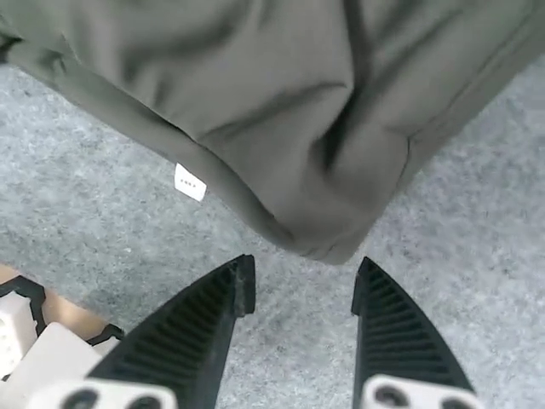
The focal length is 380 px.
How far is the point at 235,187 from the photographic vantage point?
7.00 inches

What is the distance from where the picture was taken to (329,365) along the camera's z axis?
0.225m

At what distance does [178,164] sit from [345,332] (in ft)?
0.425

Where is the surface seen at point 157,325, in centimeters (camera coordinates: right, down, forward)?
(-3.0, 2.9, 9.4)

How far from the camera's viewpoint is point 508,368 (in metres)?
0.232

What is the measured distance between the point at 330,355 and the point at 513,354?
109 mm

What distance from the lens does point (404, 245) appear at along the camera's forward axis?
19.5 cm

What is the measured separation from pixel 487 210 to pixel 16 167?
8.77 inches

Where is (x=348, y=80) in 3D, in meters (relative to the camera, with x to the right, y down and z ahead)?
(0.029, -0.053, 0.163)

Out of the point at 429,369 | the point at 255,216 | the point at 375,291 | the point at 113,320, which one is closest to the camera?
the point at 429,369

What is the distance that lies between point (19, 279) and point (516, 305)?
0.268 m

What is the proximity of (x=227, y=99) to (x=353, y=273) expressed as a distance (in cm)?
10.7

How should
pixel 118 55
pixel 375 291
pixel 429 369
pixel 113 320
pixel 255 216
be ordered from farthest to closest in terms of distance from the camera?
pixel 113 320 > pixel 255 216 > pixel 118 55 > pixel 375 291 > pixel 429 369

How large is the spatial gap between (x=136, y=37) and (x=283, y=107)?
65 mm

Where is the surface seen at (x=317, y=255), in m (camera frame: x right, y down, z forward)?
(0.018, 0.025, 0.190)

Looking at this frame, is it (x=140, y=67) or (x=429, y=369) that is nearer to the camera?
(x=429, y=369)

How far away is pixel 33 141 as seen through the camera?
17.0 centimetres

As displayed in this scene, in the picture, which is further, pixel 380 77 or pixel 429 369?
pixel 380 77

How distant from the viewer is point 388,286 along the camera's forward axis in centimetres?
11.4

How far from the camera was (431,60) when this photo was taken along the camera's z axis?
16.1cm

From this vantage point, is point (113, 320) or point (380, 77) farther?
point (113, 320)

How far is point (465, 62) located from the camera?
0.161 metres

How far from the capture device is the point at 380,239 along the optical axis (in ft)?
0.634
